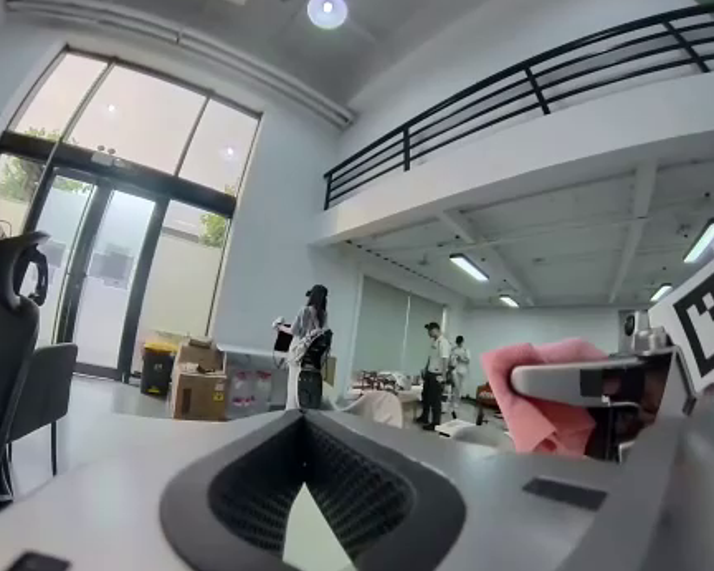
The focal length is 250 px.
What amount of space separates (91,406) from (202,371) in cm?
114.8

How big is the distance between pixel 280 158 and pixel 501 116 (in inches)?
119.72

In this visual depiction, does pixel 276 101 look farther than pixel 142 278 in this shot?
Yes

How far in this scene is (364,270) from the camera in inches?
182.31

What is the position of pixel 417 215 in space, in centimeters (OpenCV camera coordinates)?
(67.0, -75.2, 272.5)

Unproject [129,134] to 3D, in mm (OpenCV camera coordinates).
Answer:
(-2929, -2111, 2191)

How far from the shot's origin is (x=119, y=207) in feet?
7.088

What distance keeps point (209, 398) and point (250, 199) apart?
2636 millimetres

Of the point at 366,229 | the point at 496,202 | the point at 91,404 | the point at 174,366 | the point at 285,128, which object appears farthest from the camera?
the point at 285,128

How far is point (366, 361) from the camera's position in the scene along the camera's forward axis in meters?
4.615

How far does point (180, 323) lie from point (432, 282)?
545.9 centimetres

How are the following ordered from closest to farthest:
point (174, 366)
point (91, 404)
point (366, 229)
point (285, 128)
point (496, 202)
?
point (91, 404), point (174, 366), point (496, 202), point (366, 229), point (285, 128)

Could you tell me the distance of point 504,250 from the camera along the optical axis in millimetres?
3747

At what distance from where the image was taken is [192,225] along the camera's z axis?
2.860m

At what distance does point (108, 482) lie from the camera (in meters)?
0.203

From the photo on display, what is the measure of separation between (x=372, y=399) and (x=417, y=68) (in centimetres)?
439.4

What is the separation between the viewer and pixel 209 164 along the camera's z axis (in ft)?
9.936

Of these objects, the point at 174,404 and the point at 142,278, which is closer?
the point at 174,404

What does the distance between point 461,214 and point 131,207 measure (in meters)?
4.085

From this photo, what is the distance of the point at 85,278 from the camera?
1.829 metres

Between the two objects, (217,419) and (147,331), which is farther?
(147,331)

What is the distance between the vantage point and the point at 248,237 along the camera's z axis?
10.322 feet

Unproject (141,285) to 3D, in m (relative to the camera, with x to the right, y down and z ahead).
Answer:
(-2.577, -0.010, 2.320)
